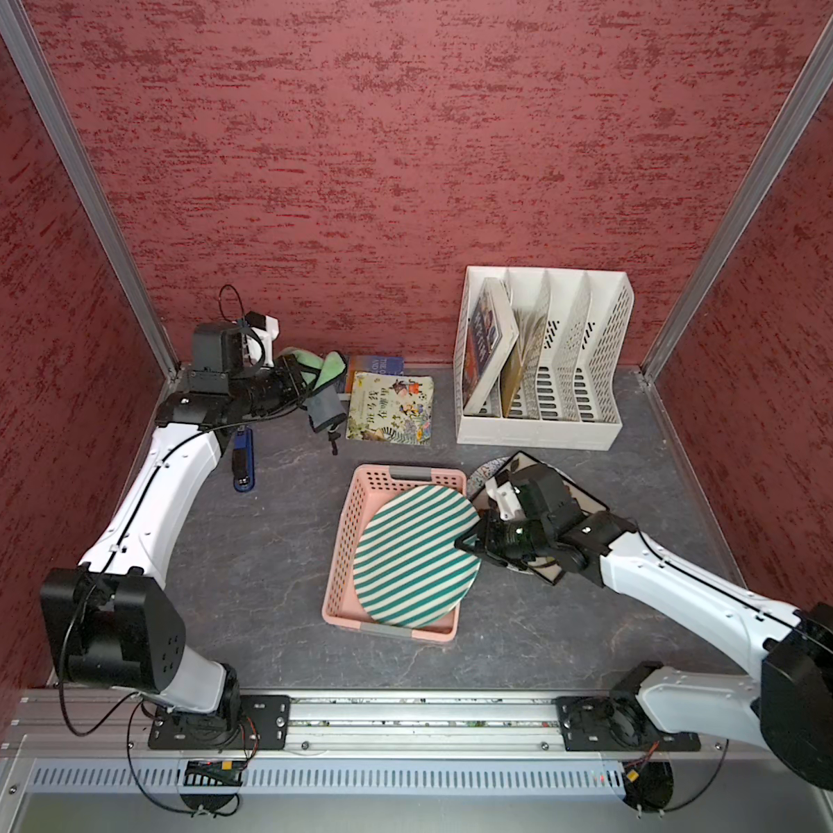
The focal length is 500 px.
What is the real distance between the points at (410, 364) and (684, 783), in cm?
92.9
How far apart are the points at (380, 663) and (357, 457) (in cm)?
40.4
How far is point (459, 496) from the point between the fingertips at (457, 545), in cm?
8.8
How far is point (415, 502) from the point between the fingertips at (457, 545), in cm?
13.1
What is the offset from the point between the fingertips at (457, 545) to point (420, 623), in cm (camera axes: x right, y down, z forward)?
-6.5, 10.5, -5.2
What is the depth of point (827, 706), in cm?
41.1
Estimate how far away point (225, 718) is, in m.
0.670
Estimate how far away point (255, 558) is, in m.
0.923
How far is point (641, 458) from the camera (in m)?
1.076
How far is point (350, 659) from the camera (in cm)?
81.5
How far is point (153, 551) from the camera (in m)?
0.453
